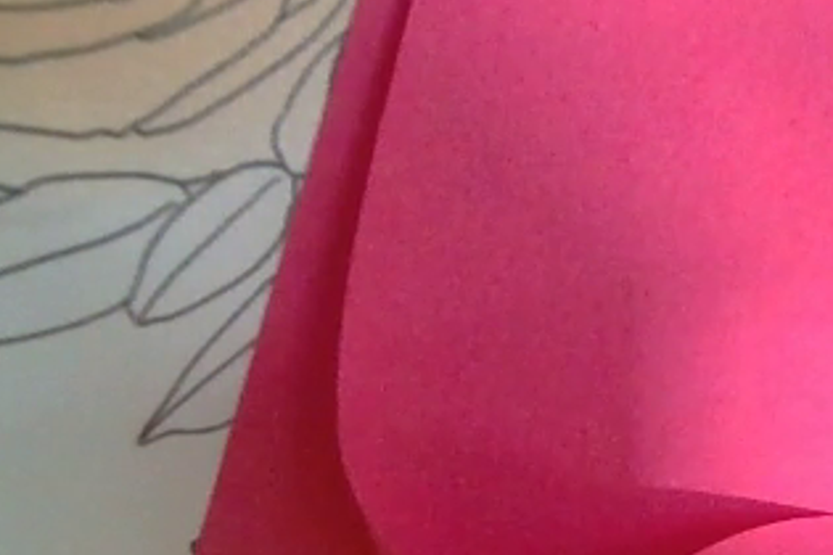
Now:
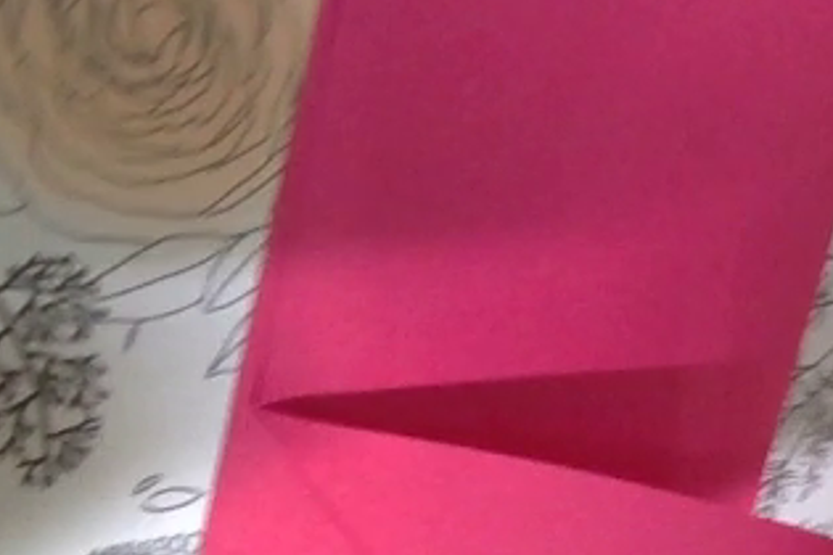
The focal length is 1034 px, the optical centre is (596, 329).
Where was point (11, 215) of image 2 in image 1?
out of view
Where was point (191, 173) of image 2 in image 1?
[104, 44]
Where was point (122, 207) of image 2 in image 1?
out of view
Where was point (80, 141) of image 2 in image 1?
out of view
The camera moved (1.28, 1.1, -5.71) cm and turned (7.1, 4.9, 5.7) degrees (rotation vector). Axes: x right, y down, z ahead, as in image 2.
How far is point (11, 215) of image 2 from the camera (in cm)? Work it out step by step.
In image 1: out of view, so can't triangulate
Depth by eye ≈ 9.5 cm
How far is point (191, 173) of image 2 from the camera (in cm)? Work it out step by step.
In image 1: (104, 44)
Lens distortion: small
With the camera's turn undone = (104, 44) rotated by (-7.1, -4.9, -5.7) degrees = (-16, 223)
Parallax in x = -16 - 191 = -207 px
Pixels from centre = -16 - 596 = -612 px
Depth = (focal length · move right - pixels from centre · move ahead) / parallax = (1034 · 1.28 - (-612) · (-5.71)) / (-207) = (1323.52 - 3494.52) / (-207) = -2171 / (-207) = 10.5 cm
